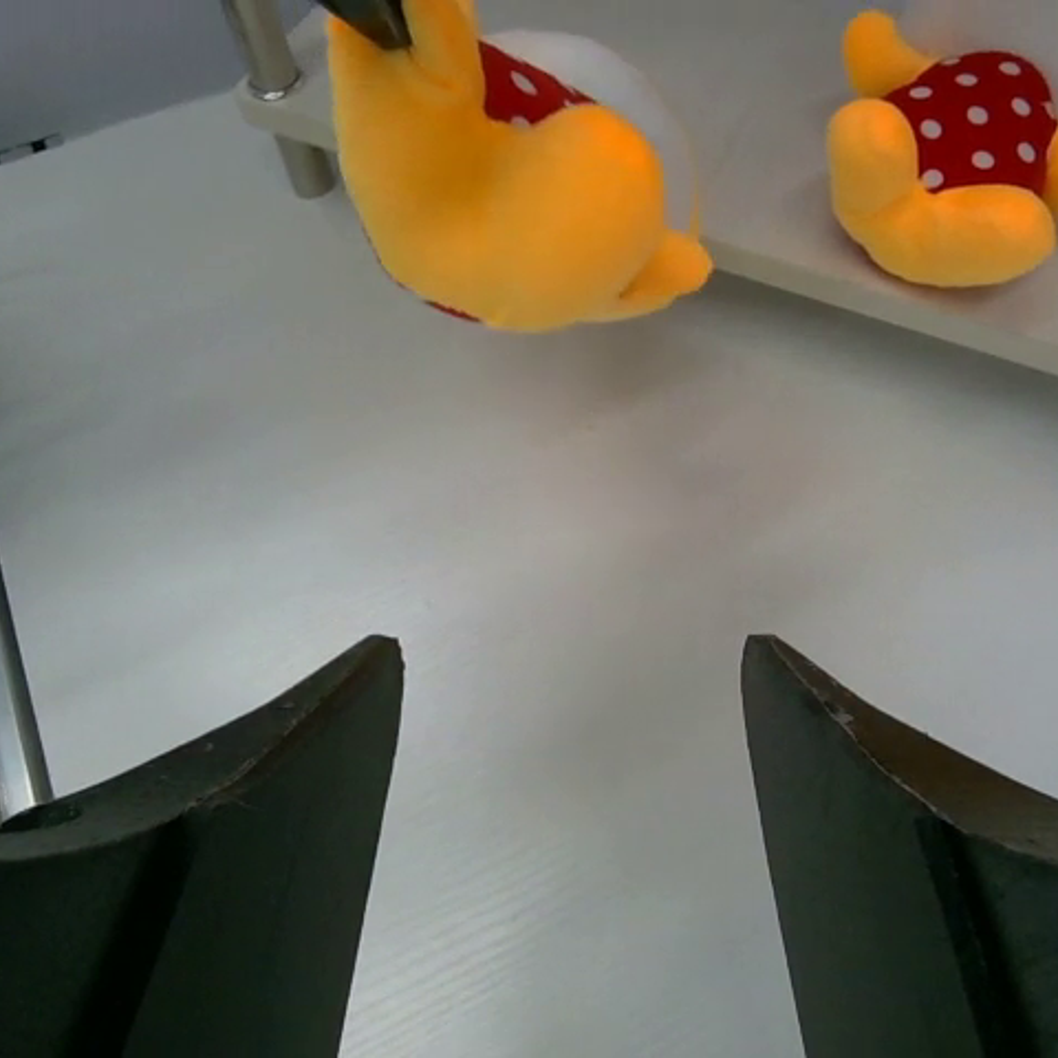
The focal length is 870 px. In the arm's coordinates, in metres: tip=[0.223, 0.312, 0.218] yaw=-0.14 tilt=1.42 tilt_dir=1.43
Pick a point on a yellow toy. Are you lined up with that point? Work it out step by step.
Yellow toy: at (962, 155)
Where the gripper would land if it went straight down: (576, 873)
Offset right in the picture ≈ 0.149 m
Offset up in the picture ≈ 0.240 m
Picture right, in the arm's axes = (cos(yaw), sin(yaw)) = (cos(-0.14), sin(-0.14)) = (0.990, -0.140)
Picture up, in the arm's axes = (-sin(yaw), cos(yaw)) = (0.140, 0.990)
Move = offset right × picture right + offset up × picture up = 0.149 × (0.990, -0.140) + 0.240 × (0.140, 0.990) = (0.181, 0.217) m
New position = tip + move = (0.223, 0.312) + (0.181, 0.217) = (0.404, 0.529) m
Distance to move = √(0.181² + 0.217²) = 0.283 m
Lined up (within 0.02 m)? 0.283 ≥ 0.02, so no
